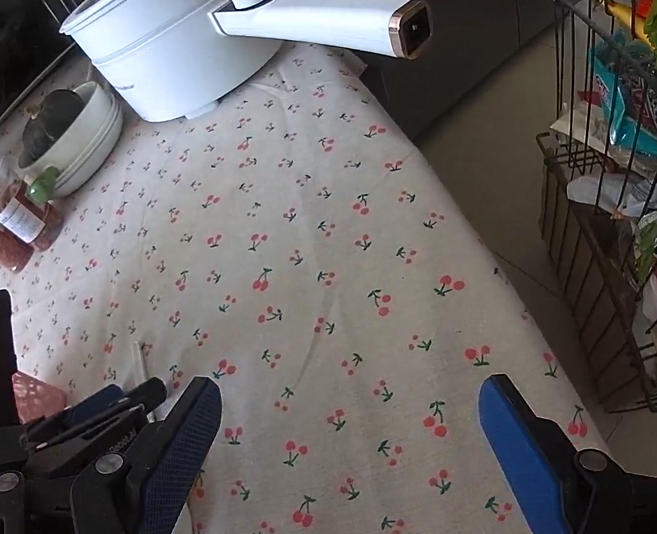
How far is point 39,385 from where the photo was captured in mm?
261

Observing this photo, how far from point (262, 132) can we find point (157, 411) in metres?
0.256

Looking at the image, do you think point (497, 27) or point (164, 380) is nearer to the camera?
point (164, 380)

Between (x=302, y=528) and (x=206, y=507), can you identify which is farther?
(x=206, y=507)

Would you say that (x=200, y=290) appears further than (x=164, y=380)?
Yes

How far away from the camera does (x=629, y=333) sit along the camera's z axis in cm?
25.8

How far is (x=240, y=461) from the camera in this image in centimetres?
21.3

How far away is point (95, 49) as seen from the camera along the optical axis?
31.8cm

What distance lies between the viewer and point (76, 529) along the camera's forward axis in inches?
2.00

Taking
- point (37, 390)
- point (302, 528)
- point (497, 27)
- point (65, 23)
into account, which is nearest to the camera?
point (302, 528)

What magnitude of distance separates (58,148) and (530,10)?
89.2 cm

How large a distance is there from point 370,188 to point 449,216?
0.208ft

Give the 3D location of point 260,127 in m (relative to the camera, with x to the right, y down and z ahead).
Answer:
(-0.065, -0.132, 0.361)

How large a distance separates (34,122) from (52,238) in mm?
154

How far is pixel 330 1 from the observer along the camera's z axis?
242 mm

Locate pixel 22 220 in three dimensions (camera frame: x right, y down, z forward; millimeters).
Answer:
(-354, -55, 359)

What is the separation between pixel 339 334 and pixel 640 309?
24.6cm

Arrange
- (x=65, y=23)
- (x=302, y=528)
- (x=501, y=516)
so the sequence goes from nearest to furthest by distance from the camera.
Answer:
1. (x=501, y=516)
2. (x=302, y=528)
3. (x=65, y=23)

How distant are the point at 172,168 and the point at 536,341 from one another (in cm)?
35.9

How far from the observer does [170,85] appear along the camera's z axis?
0.363 metres

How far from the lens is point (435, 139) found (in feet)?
2.196

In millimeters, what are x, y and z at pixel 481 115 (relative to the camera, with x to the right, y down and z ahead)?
(282, -286, 669)

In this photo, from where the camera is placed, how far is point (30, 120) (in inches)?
15.18
